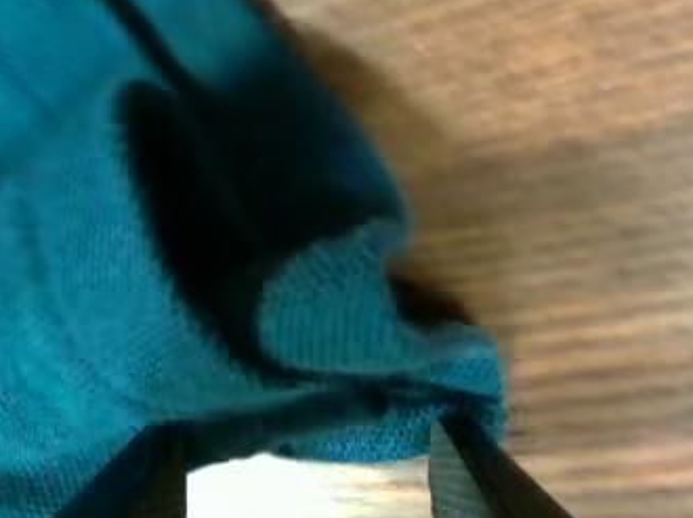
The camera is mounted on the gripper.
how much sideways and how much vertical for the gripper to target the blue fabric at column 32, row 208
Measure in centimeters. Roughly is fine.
left 4 and up 3
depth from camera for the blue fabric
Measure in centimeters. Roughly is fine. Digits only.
10
